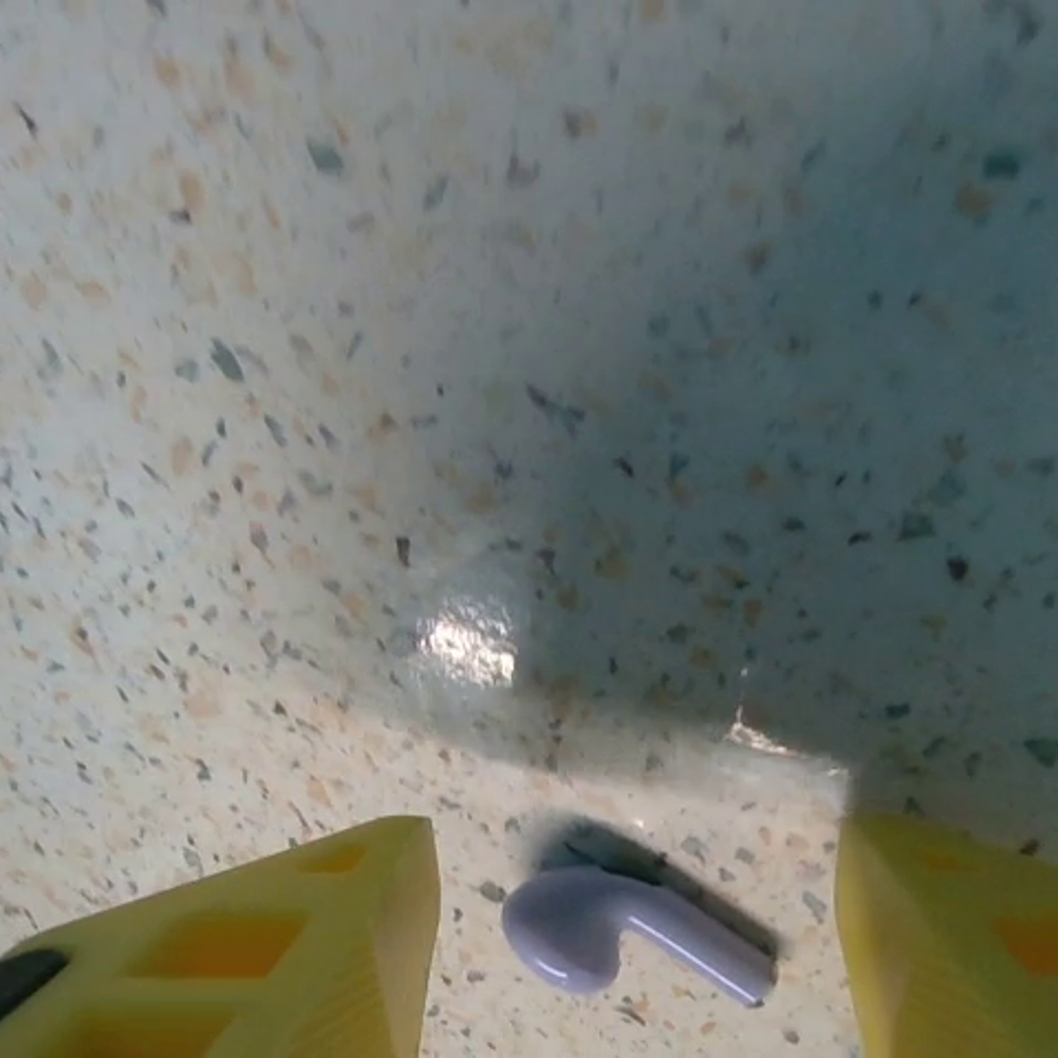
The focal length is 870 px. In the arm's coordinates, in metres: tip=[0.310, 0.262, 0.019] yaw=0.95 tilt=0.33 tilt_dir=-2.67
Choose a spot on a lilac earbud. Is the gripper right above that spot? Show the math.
Lilac earbud: pixel (565, 924)
Spot straight below the gripper: (656, 811)
Error right in the picture ~ -0.010 m
Error up in the picture ~ -0.013 m
Picture right, in the arm's axes = (cos(yaw), sin(yaw)) = (cos(0.95), sin(0.95)) = (0.582, 0.813)
Picture up, in the arm's axes = (-sin(yaw), cos(yaw)) = (-0.813, 0.582)
Move = error right * picture right + error up * picture up = -0.010 * (0.582, 0.813) + (-0.013) * (-0.813, 0.582) = (0.005, -0.016) m
Goal = tip + move = (0.310, 0.262) + (0.005, -0.016) = (0.315, 0.246) m
Length of the move = sqrt(0.005**2 + (-0.016)**2) = 0.017 m
Lined up (within 0.02 m)? 0.017 < 0.02, so yes
